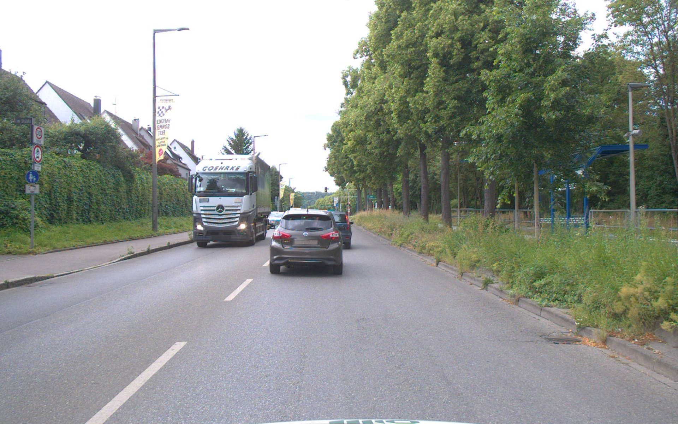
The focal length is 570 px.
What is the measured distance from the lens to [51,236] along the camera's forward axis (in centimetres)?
2086

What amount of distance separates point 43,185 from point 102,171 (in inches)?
267

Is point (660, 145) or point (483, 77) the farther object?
point (660, 145)

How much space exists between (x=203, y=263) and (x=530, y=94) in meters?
10.4

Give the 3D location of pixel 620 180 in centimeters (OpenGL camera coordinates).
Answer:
(1955, 190, -4033)

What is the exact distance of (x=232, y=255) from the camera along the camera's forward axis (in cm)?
1979

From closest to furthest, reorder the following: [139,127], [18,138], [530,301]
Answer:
[530,301], [18,138], [139,127]

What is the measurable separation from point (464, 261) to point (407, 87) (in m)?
10.0

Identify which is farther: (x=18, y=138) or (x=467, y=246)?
(x=18, y=138)

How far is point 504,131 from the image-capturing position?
1335 cm

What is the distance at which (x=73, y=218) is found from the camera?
83.0 ft

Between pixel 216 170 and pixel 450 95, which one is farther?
pixel 216 170

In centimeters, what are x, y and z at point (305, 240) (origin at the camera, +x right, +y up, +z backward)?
(-90, -68, -1302)

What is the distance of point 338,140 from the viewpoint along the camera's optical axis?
170ft

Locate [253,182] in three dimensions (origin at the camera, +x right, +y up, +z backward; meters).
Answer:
(-4.06, 1.10, -25.28)

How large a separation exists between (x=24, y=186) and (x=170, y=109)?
1113 cm

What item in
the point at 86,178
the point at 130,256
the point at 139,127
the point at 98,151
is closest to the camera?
the point at 130,256

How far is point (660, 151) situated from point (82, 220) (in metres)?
31.3

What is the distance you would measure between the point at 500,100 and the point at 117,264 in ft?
39.8

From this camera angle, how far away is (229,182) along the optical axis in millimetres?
26213

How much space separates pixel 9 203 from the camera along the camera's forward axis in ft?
67.9

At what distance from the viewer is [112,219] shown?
98.4 ft

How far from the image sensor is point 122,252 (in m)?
20.1
